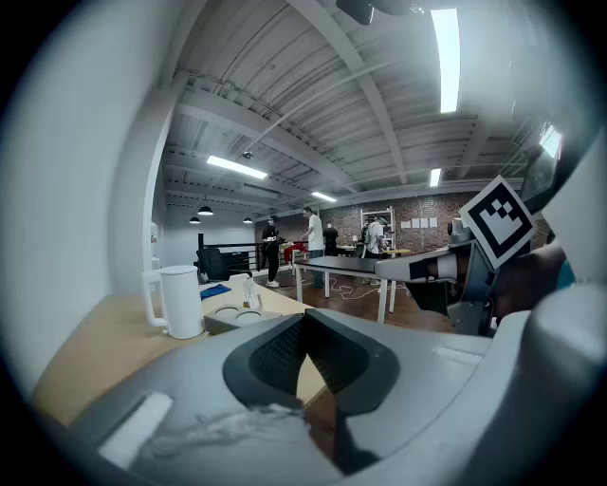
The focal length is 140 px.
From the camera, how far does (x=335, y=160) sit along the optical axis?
126.62 inches

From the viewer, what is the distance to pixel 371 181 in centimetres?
414.7

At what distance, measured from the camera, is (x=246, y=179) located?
3706 millimetres

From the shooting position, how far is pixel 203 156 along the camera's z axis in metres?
2.554

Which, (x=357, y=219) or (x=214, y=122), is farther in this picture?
(x=357, y=219)

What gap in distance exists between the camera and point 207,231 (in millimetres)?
5119

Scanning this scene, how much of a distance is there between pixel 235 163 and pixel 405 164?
388.5 cm

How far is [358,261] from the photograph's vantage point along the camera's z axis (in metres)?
1.785

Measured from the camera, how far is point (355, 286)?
2949 millimetres

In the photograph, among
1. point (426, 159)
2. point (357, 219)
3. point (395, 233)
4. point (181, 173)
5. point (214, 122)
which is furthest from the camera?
point (357, 219)

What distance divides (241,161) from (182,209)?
12.093 ft

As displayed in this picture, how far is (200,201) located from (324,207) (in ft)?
16.823

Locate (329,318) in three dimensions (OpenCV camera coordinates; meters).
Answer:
(0.017, 0.053, 0.088)

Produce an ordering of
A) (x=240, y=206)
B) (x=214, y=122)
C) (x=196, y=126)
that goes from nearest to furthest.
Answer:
1. (x=214, y=122)
2. (x=196, y=126)
3. (x=240, y=206)

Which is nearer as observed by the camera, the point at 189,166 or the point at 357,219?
the point at 189,166

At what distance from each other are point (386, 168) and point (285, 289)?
398.2 cm

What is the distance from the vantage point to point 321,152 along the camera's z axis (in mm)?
2884

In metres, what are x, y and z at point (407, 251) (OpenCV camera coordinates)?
(2.427, 0.262, 2.946)

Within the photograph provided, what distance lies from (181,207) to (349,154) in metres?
6.178

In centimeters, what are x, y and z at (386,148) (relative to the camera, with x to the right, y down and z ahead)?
(174.1, -194.8, 248.7)

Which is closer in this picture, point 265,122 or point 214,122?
point 214,122

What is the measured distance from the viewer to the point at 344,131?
217.2 cm

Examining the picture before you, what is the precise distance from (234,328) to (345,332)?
0.406 m
